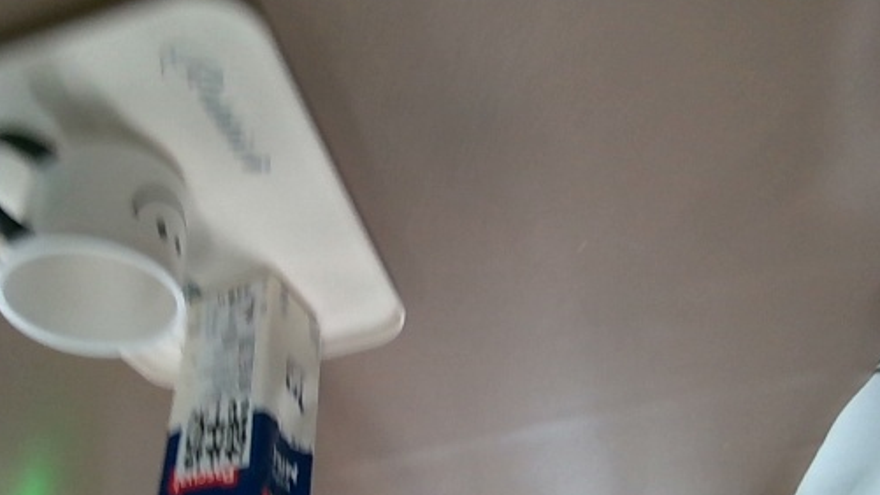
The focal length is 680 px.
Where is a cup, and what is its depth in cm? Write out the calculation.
Pixel: (88, 271)
Endpoints: (72, 141), (72, 353)
Size in the image = 353 - 141 = 212 px
True size ~ 11.7 cm
Distance = focal length * true size / size in the image = 680 * 11.7 / 212 = 37.5 cm
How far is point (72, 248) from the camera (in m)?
0.321
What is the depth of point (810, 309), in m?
0.601
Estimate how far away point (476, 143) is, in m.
0.409
